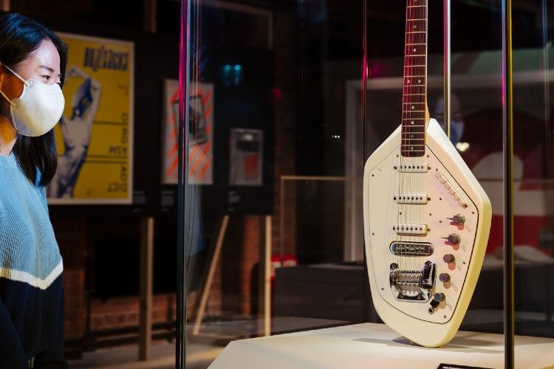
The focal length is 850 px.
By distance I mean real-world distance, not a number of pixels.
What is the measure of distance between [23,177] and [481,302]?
4.02ft

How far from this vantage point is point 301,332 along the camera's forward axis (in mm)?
2346

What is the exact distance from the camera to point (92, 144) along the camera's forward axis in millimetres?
4531

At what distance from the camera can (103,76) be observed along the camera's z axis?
456 centimetres

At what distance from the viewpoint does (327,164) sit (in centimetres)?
323

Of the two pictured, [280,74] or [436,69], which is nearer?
[436,69]

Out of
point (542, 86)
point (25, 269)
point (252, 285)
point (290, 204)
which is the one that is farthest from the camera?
point (252, 285)

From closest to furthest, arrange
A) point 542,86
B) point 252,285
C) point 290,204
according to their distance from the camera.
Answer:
1. point 542,86
2. point 290,204
3. point 252,285

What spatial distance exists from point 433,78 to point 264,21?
1.67 meters

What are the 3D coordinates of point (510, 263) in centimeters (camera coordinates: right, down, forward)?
(44, 15, 159)

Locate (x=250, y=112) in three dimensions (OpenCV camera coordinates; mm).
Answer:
(-145, -399, 4730)

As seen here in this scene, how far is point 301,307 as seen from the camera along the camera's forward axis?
8.96ft

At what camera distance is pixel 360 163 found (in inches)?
121

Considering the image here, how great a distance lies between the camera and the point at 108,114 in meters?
4.59

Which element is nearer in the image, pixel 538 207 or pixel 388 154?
pixel 388 154

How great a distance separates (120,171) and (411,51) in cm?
288

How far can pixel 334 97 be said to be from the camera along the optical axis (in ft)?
9.84

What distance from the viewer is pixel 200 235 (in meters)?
3.09

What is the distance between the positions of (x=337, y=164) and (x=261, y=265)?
170 cm

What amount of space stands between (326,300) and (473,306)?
0.53 metres

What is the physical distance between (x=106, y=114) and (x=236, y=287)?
3.80 feet

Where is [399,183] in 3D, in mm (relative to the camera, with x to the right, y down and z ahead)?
(283, -3, 1973)

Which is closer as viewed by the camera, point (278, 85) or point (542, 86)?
point (542, 86)
